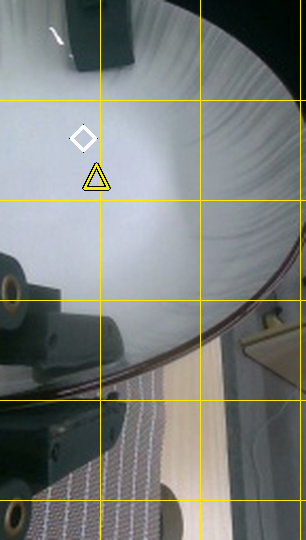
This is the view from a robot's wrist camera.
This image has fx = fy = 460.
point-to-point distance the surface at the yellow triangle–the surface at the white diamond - 1.8 centimeters
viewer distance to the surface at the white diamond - 18.2 centimeters
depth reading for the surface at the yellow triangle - 17.6 centimeters
